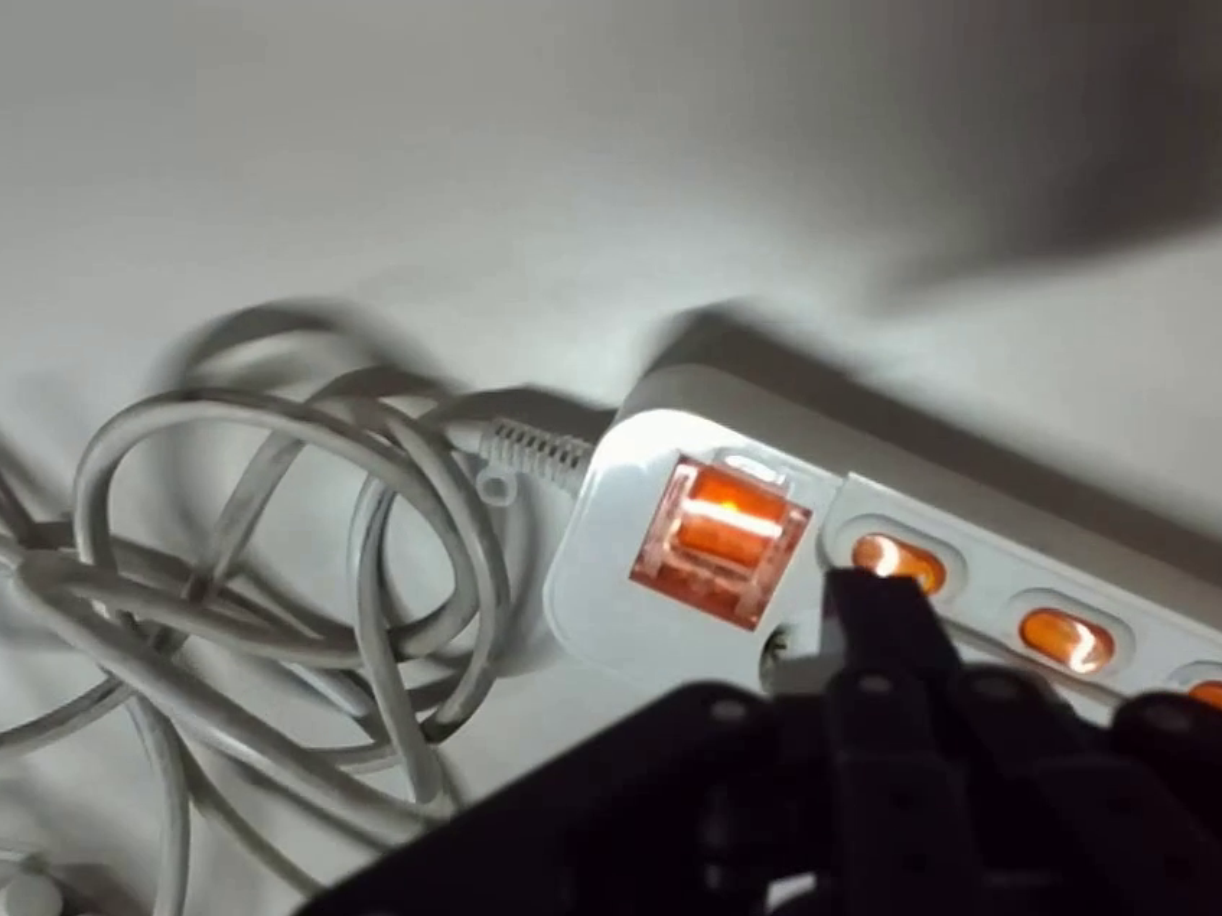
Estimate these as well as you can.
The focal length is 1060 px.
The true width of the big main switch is 0.032 meters.
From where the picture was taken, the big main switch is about 0.241 meters away.
